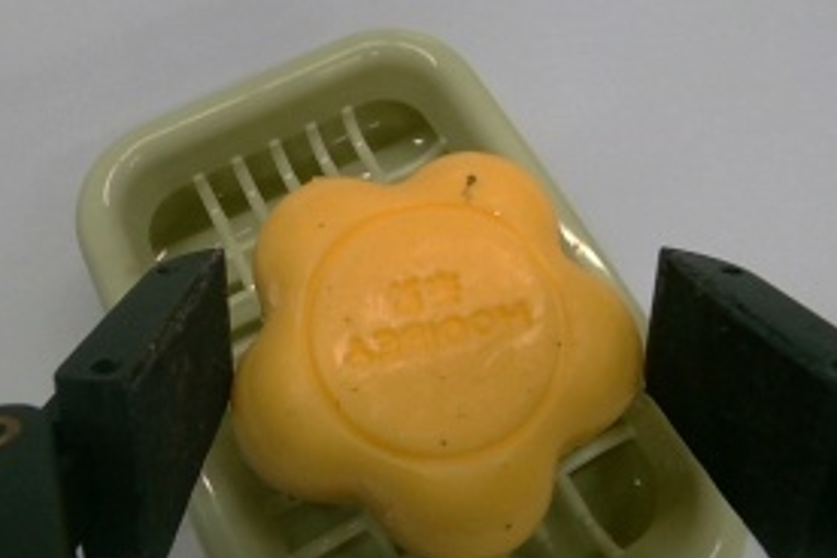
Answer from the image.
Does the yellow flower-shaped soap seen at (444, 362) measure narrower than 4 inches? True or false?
true

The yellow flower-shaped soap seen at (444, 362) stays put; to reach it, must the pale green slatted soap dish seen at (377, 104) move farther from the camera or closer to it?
closer

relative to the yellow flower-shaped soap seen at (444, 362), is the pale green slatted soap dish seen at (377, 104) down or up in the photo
up

